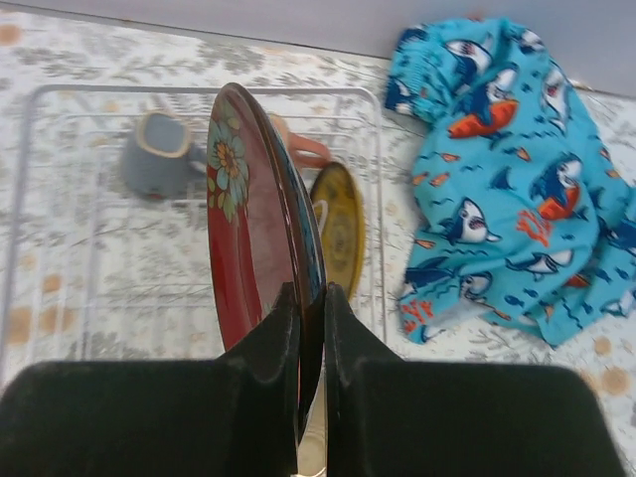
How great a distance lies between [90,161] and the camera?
1.455ft

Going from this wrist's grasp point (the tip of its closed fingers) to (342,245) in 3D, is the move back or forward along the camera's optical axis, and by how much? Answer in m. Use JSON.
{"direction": "forward", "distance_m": 0.163}

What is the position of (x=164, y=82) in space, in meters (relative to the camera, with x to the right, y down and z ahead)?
(-0.185, -0.192, 0.466)

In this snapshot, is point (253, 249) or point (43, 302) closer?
point (253, 249)

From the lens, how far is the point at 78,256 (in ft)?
1.390

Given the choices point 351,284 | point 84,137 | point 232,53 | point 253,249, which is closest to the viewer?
point 253,249

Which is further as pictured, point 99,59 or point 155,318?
point 99,59

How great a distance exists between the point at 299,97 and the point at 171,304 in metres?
0.282

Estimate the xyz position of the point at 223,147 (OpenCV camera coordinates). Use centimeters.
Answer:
(-4.9, -4.9, 20.3)

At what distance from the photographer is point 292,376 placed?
66 mm

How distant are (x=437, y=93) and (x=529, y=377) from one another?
435 millimetres

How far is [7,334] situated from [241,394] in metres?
0.493

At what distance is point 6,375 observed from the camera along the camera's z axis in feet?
1.309

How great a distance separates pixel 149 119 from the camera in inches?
13.16

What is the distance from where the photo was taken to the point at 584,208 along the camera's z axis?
1.368 feet

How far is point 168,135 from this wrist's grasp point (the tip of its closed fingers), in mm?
254

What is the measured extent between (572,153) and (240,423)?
19.28 inches

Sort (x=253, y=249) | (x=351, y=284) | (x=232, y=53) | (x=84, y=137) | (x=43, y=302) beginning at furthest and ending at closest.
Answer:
1. (x=232, y=53)
2. (x=84, y=137)
3. (x=43, y=302)
4. (x=351, y=284)
5. (x=253, y=249)

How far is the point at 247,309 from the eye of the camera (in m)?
0.203

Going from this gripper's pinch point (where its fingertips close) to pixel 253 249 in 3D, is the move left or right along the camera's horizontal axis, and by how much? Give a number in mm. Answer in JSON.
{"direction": "left", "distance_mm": 30}

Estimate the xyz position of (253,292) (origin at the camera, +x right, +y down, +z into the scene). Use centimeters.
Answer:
(-3.2, 2.5, 19.5)

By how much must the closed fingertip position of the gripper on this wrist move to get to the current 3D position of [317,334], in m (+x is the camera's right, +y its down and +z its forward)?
(0.001, 0.009, -0.030)

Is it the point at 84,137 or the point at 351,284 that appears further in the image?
the point at 84,137

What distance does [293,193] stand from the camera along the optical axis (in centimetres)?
13.1

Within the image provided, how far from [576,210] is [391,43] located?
0.947ft

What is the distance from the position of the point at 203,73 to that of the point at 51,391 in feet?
1.648

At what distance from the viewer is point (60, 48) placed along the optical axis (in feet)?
1.531
